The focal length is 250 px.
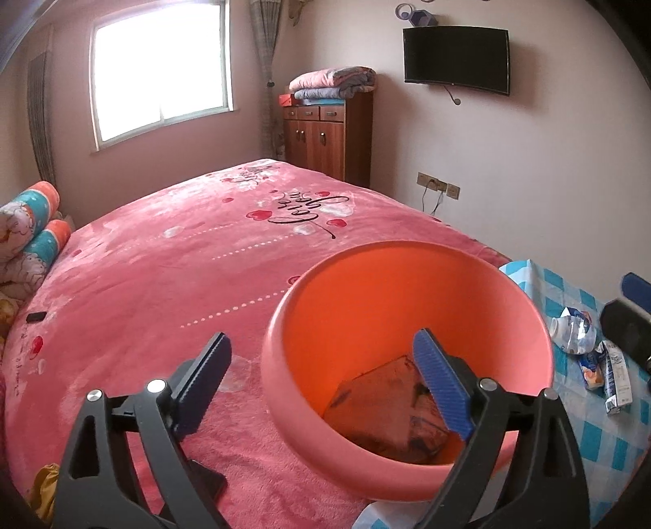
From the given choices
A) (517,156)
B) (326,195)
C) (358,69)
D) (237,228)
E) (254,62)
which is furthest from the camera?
(254,62)

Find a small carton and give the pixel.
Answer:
(617, 372)

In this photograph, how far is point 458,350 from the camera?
23.9 centimetres

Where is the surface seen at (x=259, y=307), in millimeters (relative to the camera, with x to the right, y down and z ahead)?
(-126, 85, 487)

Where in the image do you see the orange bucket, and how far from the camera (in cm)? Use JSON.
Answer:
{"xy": [407, 285], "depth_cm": 25.0}

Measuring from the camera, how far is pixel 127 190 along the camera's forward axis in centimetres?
170.3

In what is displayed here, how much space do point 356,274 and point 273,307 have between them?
0.296 metres

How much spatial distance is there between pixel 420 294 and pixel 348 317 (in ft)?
0.266

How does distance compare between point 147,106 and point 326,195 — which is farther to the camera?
point 147,106

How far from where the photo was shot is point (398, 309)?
26.3 cm

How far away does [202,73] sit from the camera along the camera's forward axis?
5.513 ft

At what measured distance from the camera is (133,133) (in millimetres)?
1508

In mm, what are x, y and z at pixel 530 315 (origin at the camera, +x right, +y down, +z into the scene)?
(168, 40, 146)

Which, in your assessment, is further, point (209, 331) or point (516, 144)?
point (516, 144)

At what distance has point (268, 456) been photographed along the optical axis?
0.258 m

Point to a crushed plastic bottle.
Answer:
(572,332)

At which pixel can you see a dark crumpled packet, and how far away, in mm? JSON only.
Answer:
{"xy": [391, 411], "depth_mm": 223}

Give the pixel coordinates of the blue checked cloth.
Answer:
(590, 440)

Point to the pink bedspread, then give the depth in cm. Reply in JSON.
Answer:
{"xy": [163, 265], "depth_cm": 59.6}

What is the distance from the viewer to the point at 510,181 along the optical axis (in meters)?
1.105

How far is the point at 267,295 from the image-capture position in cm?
51.4

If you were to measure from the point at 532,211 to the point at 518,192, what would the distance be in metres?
0.143

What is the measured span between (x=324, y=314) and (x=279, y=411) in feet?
0.385
